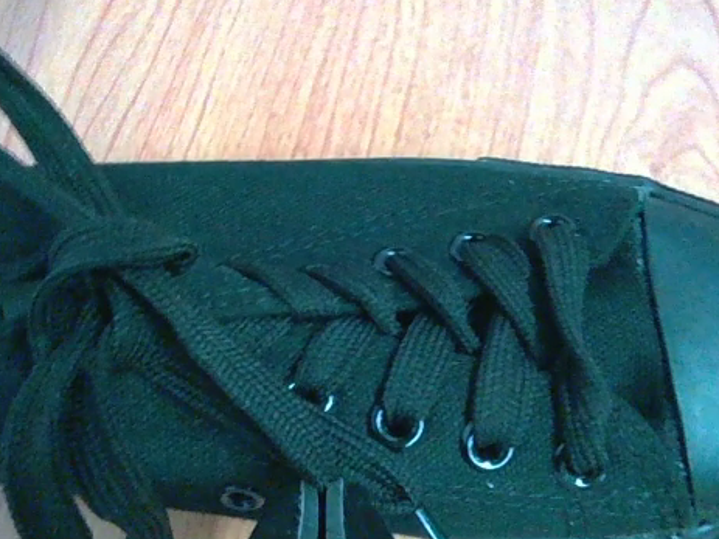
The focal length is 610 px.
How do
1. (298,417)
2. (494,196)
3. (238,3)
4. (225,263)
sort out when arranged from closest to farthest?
(298,417) → (225,263) → (494,196) → (238,3)

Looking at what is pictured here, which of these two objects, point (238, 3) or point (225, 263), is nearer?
point (225, 263)

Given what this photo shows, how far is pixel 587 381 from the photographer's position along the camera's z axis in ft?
0.34

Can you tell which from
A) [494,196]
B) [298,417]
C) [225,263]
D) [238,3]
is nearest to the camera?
[298,417]

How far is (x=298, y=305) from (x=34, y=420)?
1.78 inches

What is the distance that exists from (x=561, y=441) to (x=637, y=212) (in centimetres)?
5.3

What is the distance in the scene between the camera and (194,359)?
94mm

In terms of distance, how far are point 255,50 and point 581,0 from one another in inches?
4.01

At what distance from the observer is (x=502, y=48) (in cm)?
18.9

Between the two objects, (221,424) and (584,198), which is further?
(584,198)

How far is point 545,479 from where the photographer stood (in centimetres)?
10.7

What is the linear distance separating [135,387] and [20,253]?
0.131ft

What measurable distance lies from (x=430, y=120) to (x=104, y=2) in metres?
0.11

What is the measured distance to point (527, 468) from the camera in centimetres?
10.6

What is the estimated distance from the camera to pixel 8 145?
6.74 inches

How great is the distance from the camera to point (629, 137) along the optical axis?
0.592 feet

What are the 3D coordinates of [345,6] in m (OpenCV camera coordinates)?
(-0.005, -0.081, 0.192)

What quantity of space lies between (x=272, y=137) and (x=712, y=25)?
0.454 ft

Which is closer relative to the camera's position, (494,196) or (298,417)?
(298,417)

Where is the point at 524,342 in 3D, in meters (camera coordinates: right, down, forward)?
(0.030, 0.013, 0.112)

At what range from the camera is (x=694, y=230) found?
0.13 metres

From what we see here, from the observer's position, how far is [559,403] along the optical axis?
0.11m

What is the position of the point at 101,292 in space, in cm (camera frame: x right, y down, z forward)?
(-4.1, 0.4, 9.3)
